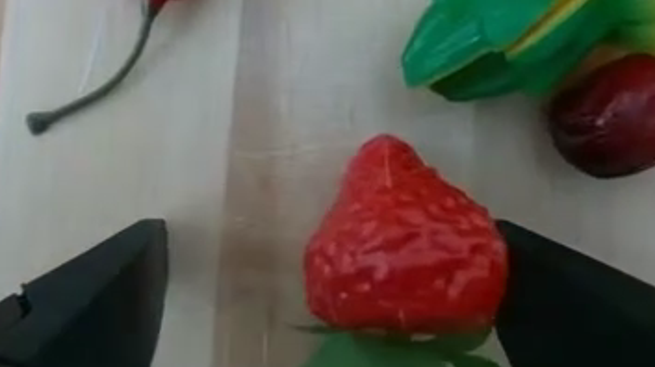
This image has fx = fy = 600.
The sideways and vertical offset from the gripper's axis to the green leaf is 2.6 cm to the right and 4.3 cm up.
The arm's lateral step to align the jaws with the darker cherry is 4.9 cm to the right.
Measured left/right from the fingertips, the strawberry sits 1.0 cm to the right.
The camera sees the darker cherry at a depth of 10.0 cm.
